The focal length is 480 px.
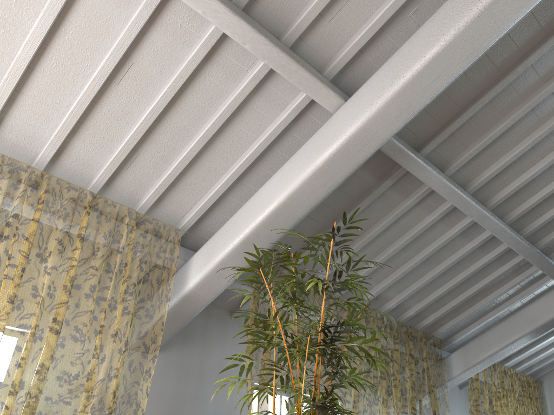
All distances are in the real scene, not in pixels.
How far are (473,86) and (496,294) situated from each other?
3.44 m

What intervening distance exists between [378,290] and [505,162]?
201cm

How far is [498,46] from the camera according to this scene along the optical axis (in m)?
3.74

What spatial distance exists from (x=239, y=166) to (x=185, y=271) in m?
1.05

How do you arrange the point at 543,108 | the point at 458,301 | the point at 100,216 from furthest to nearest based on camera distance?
the point at 100,216, the point at 458,301, the point at 543,108

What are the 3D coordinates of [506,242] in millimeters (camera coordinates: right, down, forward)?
(2466, 375, 5151)

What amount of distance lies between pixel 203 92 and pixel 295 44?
2.42 feet

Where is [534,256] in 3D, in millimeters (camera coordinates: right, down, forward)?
(2931, 558, 5466)

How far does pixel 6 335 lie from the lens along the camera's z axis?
30.3ft

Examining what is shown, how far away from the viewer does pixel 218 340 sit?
5.18 m

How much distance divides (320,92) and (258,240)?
1.24m

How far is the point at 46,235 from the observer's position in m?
10.1

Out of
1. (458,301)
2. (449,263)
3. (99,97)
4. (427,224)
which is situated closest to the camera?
(99,97)

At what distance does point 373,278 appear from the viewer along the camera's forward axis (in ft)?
18.2

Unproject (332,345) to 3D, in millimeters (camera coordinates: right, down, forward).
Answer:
(336, 827, 2883)

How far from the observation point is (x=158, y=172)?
3.87 meters

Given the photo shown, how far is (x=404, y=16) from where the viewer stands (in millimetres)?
3402

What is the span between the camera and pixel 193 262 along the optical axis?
13.6 feet

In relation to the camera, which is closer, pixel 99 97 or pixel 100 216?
pixel 99 97

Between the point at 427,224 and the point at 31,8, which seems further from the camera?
the point at 427,224

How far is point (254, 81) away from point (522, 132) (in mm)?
2649

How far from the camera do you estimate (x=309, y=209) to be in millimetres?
3699

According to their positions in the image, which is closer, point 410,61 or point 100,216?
point 410,61
